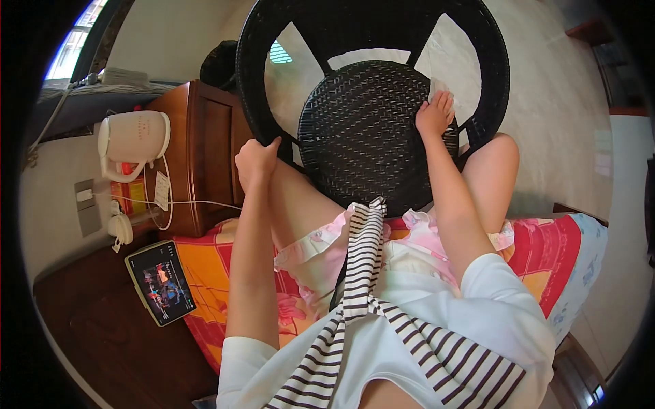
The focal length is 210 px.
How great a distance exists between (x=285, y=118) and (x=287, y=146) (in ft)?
1.63

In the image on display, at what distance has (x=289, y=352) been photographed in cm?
19.7

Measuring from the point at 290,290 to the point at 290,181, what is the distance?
11.61 inches

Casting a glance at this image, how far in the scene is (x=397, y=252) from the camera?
375 mm

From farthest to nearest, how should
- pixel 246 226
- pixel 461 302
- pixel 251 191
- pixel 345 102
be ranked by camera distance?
pixel 345 102 → pixel 251 191 → pixel 246 226 → pixel 461 302

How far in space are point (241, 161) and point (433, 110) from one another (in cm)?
44.9

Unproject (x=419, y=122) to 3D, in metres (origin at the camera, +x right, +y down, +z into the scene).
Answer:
(0.185, -0.199, 0.443)

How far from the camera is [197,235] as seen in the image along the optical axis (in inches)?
19.93

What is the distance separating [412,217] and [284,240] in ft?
0.93

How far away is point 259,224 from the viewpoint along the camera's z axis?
0.32 metres

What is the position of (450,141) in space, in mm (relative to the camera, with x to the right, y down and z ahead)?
(298, -177, 499)

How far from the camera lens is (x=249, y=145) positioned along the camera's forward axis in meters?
0.38

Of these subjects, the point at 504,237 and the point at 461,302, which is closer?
the point at 461,302

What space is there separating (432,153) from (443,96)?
20.5 centimetres

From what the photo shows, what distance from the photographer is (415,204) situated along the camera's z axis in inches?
20.82

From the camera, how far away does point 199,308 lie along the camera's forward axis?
592mm

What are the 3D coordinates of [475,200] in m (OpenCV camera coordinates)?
(0.266, -0.013, 0.358)

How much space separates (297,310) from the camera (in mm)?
543

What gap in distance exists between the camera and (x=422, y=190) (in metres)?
0.52

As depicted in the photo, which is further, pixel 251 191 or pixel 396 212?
pixel 396 212

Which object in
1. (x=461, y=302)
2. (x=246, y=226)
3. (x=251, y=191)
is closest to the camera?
(x=461, y=302)

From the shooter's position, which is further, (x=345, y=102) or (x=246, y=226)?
(x=345, y=102)

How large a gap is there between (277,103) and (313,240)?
0.81 meters
